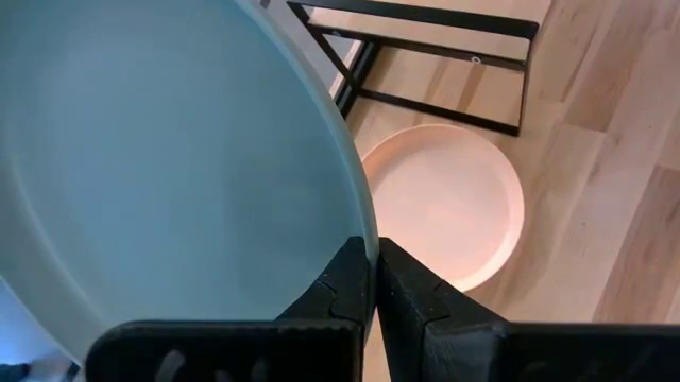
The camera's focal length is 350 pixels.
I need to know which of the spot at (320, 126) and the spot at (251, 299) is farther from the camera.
The spot at (251, 299)
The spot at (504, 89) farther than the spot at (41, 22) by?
26.6 cm
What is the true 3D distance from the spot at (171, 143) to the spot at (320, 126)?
6.4 cm
